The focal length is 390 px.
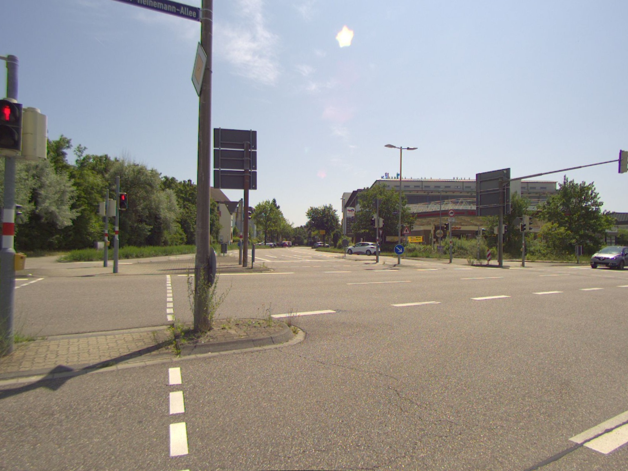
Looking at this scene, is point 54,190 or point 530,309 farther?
point 54,190

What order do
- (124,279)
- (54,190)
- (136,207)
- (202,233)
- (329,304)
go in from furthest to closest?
(136,207) > (54,190) > (124,279) > (329,304) > (202,233)

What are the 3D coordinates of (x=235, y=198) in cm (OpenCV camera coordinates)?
(-440, -197, 2139)

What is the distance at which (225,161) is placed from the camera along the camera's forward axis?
19501 millimetres

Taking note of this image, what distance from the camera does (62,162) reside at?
95.7 ft

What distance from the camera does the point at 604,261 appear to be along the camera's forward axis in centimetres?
2701

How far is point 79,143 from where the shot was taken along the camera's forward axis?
106 feet

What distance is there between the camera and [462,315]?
25.5 feet

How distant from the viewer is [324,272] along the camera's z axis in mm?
15762

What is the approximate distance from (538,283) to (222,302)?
11849 millimetres

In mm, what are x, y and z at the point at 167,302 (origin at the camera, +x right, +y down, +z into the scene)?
(-3180, 1379, 8265)

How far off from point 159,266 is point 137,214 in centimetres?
3090

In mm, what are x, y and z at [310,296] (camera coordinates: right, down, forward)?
(-105, 1441, 9491)

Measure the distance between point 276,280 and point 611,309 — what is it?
877cm

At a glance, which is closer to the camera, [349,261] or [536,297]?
[536,297]

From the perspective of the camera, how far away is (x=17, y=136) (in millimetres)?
4676

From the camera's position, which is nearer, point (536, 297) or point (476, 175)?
point (536, 297)

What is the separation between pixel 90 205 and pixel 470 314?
1457 inches

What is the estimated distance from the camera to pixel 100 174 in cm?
3786

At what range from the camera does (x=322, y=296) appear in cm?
947

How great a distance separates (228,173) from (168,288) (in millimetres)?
10416

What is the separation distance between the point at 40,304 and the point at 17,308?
18.6 inches

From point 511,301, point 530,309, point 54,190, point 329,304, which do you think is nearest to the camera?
point 329,304
